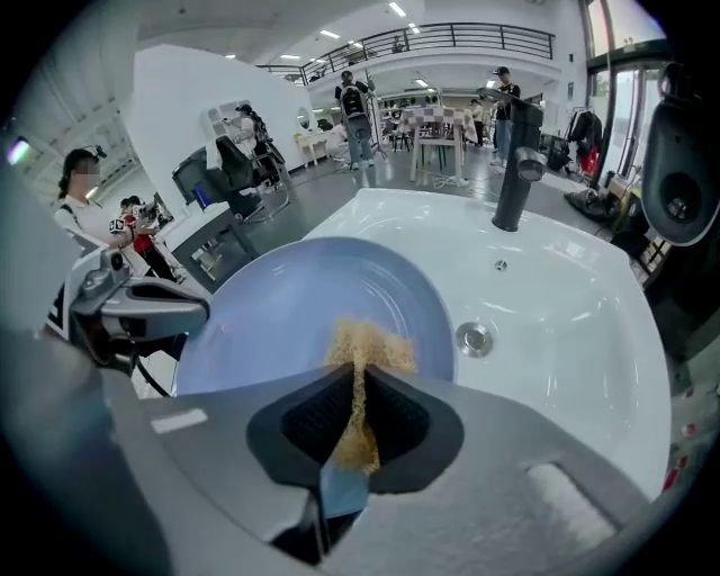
Question: Which is closer: the surface at (384,394), the surface at (298,359)?
Answer: surface at (384,394)

Question: Is the distance from the camera to the yellow sponge at pixel (368,344) smaller than the distance from the camera to the surface at (386,181)?
Answer: yes

Question: The surface at (402,385) and the surface at (383,275): which is further from the camera?
Answer: surface at (383,275)

